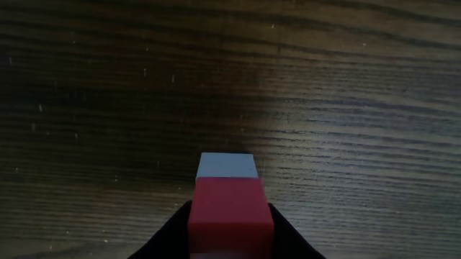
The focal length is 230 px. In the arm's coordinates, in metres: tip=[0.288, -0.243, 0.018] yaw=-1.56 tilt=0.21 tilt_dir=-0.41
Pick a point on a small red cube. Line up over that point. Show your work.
Small red cube: pixel (231, 212)
Where the gripper would land: (224, 183)
Error right in the image: about 0.002 m
Error up in the image: about 0.015 m (measured in the arm's xy plane; from this camera angle, the point appears below the landing spot)
Image right, in the arm's axes = (cos(yaw), sin(yaw)) = (cos(-1.56), sin(-1.56)) = (0.011, -1.000)
Image up, in the arm's axes = (-sin(yaw), cos(yaw)) = (1.000, 0.011)
Move = error right * image right + error up * image up = 0.002 * (0.011, -1.000) + 0.015 * (1.000, 0.011) = (0.015, -0.002) m
Goal = tip + move = (0.288, -0.243) + (0.015, -0.002) = (0.303, -0.245) m
Length of the move = sqrt(0.015^2 + (-0.002)^2) = 0.015 m
Lined up before the move (within 0.02 m)? 0.015 < 0.02, so yes
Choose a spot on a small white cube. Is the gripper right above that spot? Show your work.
Small white cube: pixel (227, 165)
Where the gripper would land: (224, 183)
Error right in the image: about 0.001 m
Error up in the image: about 0.017 m
Image right, in the arm's axes = (cos(yaw), sin(yaw)) = (cos(-1.56), sin(-1.56)) = (0.011, -1.000)
Image up, in the arm's axes = (-sin(yaw), cos(yaw)) = (1.000, 0.011)
Move = error right * image right + error up * image up = 0.001 * (0.011, -1.000) + 0.017 * (1.000, 0.011) = (0.017, -0.001) m
Goal = tip + move = (0.288, -0.243) + (0.017, -0.001) = (0.305, -0.244) m
Length of the move = sqrt(0.017^2 + (-0.001)^2) = 0.017 m
Lined up (within 0.02 m)? 0.017 < 0.02, so yes
